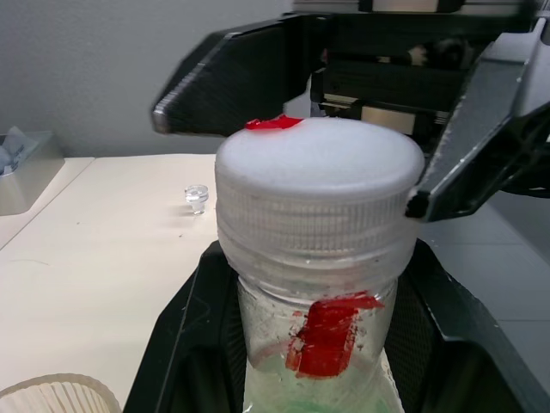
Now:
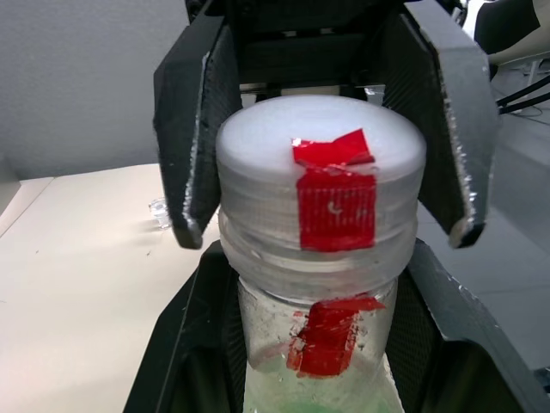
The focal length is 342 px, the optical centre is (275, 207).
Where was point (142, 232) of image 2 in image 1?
[176, 216]
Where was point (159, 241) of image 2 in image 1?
[191, 225]
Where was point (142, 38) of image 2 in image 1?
[192, 32]
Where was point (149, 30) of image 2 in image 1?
[200, 25]
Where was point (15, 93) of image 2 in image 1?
[70, 76]
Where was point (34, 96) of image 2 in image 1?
[87, 80]
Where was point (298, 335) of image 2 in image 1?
on the gripper
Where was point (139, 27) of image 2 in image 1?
[191, 21]
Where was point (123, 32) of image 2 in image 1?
[175, 25]
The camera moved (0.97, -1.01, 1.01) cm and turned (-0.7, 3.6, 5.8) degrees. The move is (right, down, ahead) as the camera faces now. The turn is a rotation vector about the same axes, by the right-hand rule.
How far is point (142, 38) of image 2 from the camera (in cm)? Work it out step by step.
In image 1: (192, 32)
Lens distortion: small
Corrected for the turn = (192, 32) rotated by (0.7, -3.6, -5.8) degrees = (150, 34)
Parallax in x = 150 - 142 = 8 px, too small to triangulate
Depth ≈ 51.8 cm
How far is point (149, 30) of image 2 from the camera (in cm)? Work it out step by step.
In image 1: (200, 25)
Lens distortion: small
Corrected for the turn = (200, 25) rotated by (0.7, -3.6, -5.8) degrees = (158, 26)
Parallax in x = 158 - 149 = 9 px, too small to triangulate
Depth ≈ 51.4 cm
